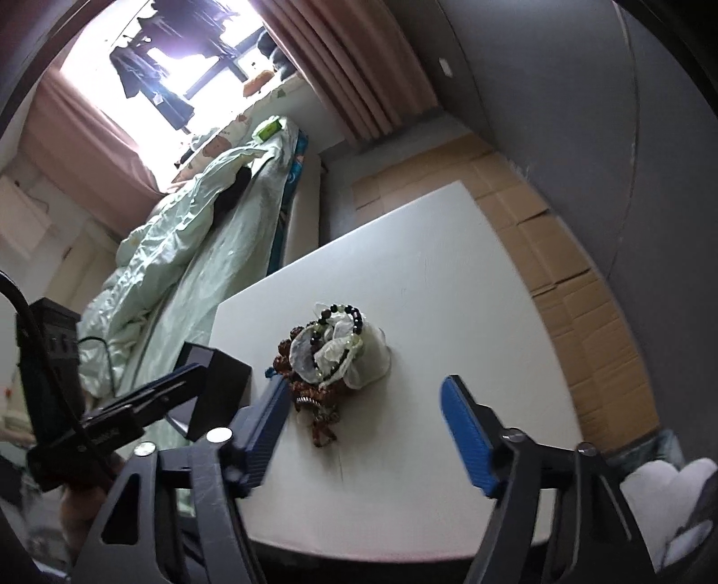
Check: pixel (264, 272) nearer than 100 centimeters to camera? Answer: Yes.
Check: pixel (452, 229) nearer than 70 centimeters to camera? Answer: Yes.
Check: the box at (220, 378) nearer than 14 centimeters to camera? Answer: No.
Check: pixel (182, 289) nearer than 200 centimeters to camera? Answer: Yes.
